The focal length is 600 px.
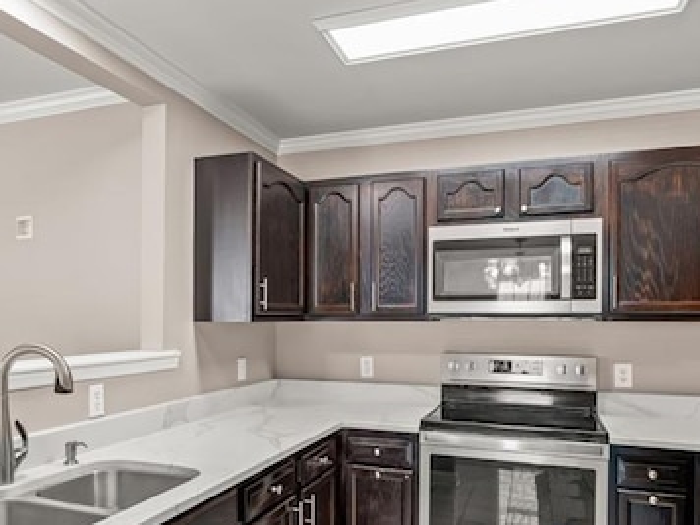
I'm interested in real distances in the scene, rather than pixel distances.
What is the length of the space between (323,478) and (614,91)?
2.29 m

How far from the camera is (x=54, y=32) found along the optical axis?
6.75ft

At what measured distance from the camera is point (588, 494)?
2482 mm

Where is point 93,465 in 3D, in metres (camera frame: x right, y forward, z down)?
(-0.87, 1.95, 0.69)

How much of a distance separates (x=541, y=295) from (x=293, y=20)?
1.60m

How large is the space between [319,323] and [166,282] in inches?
47.6

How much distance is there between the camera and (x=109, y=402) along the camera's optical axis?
2.26 meters

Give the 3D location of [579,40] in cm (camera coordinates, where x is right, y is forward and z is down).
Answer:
(88, 246, -85)

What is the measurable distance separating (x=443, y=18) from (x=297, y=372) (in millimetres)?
2172

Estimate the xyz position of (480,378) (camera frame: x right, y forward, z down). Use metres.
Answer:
(0.69, 3.20, 0.62)

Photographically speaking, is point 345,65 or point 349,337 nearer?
point 345,65

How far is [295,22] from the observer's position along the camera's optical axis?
7.47 ft

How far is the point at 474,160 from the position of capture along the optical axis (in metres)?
3.45

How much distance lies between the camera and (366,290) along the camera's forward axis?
3.14 m

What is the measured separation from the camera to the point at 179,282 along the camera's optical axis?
9.07ft

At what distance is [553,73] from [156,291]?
6.62ft

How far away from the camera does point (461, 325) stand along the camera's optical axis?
3362mm

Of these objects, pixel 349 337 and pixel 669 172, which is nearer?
pixel 669 172

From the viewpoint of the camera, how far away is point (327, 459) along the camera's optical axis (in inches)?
105

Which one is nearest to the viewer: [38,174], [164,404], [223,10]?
[223,10]

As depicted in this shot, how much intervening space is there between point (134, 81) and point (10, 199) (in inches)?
48.3

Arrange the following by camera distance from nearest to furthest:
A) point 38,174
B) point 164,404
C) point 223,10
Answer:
point 223,10
point 164,404
point 38,174
